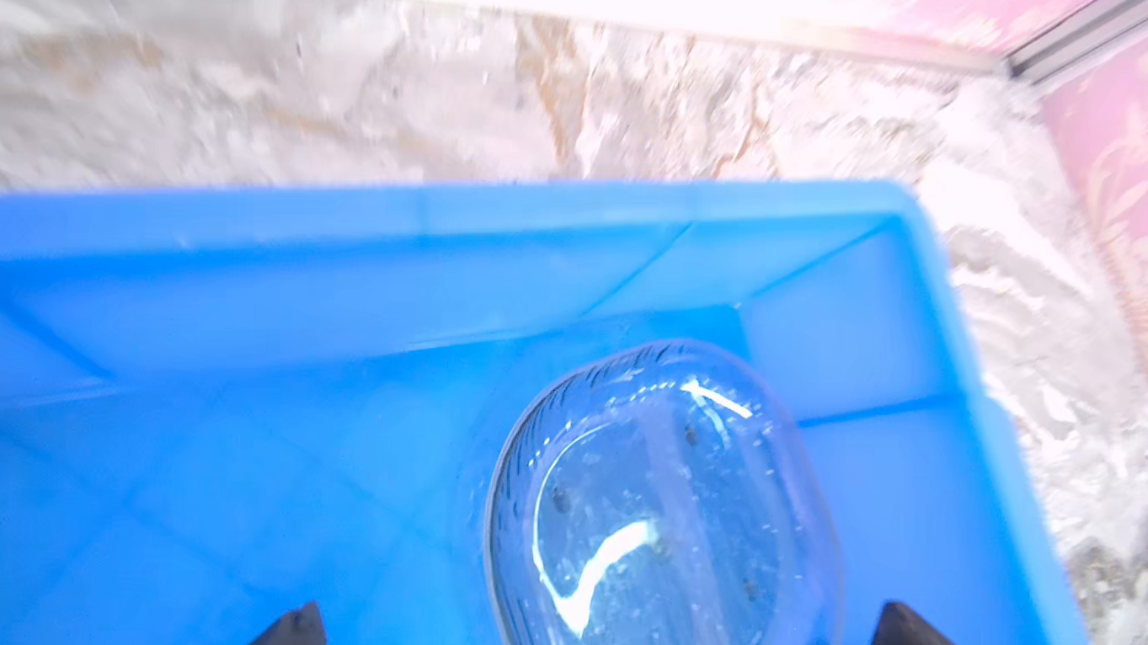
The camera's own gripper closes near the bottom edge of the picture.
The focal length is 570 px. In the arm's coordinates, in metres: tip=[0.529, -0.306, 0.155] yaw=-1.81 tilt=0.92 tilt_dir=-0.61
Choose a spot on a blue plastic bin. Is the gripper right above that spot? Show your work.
Blue plastic bin: at (157, 417)
Spot straight below the gripper: (445, 594)
Offset right in the image ≈ -0.090 m
Offset up in the image ≈ 0.047 m
Image right, in the arm's axes = (cos(yaw), sin(yaw)) = (cos(-1.81), sin(-1.81)) = (-0.237, -0.972)
Image up, in the arm's axes = (-sin(yaw), cos(yaw)) = (0.972, -0.237)
Move = offset right * image right + offset up * image up = -0.090 * (-0.237, -0.972) + 0.047 * (0.972, -0.237) = (0.067, 0.076) m
New position = tip + move = (0.529, -0.306) + (0.067, 0.076) = (0.596, -0.230) m
Distance to move = sqrt(0.067^2 + 0.076^2) = 0.101 m
Lined up (within 0.02 m)? 0.101 >= 0.02, so no
